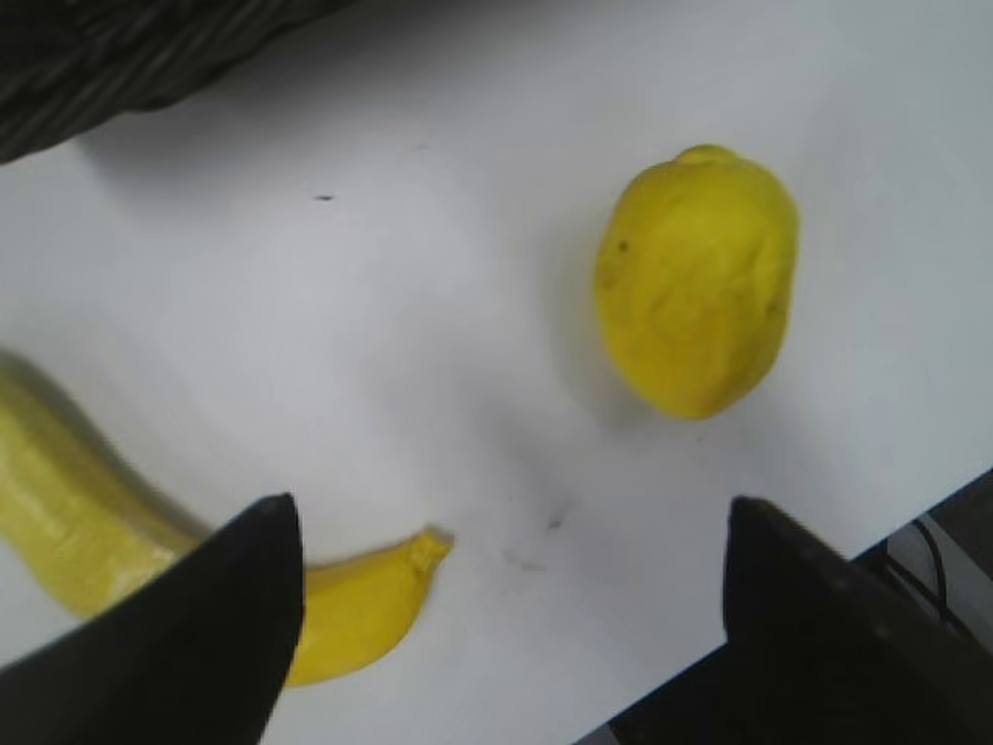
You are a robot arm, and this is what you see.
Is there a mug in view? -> No, there is no mug in view.
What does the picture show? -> A rounded yellow fruit and long yellow objects lie on a white surface, with a dark ridged object at the top left and two black gripper fingers at the bottom.
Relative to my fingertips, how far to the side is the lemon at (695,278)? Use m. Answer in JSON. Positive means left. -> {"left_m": -0.050}
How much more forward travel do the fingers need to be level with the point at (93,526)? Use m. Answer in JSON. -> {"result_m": 0.100}
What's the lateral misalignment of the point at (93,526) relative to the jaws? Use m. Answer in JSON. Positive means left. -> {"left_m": 0.128}
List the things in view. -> Lemon-like yellow fruit, long yellow objects, dark ridged object, white surface, black gripper fingers, dark cable
